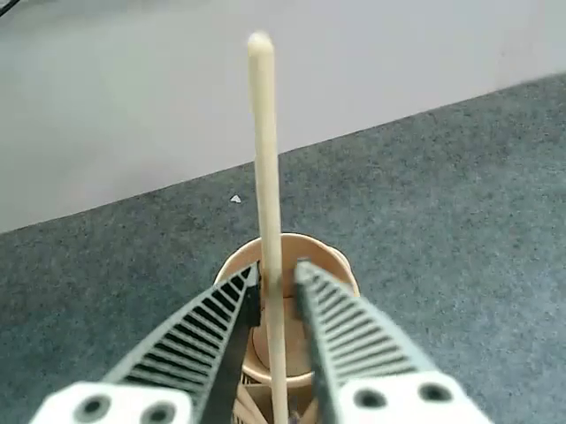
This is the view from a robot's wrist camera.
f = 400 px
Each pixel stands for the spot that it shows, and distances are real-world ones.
The straight-line distance between the spot at (62, 238) and the spot at (526, 48) is 60 centimetres.
The picture puts the spot at (110, 309) at a depth of 39 centimetres.
In the depth comparison of the spot at (462, 109) and the spot at (77, 97), the closer one is the spot at (77, 97).
